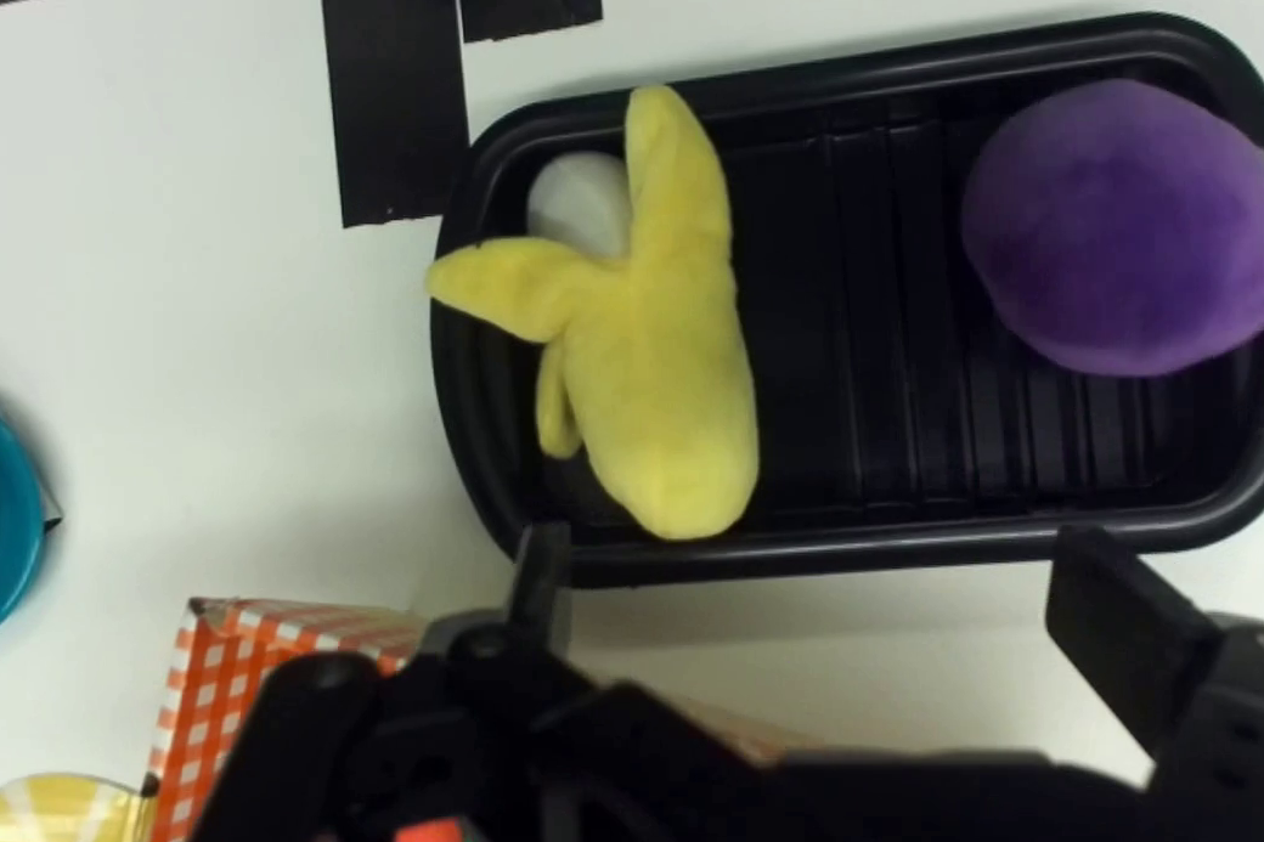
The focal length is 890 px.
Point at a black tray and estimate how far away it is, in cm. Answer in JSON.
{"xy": [861, 553], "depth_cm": 26.6}
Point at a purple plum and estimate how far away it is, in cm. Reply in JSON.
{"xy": [1133, 231], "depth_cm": 19.1}
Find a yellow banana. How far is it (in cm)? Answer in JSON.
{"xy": [666, 389], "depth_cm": 23.5}
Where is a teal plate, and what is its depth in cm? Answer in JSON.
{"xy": [11, 523], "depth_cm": 33.1}
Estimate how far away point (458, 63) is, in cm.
30.9
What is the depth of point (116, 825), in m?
0.223
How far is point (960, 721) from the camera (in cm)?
28.7
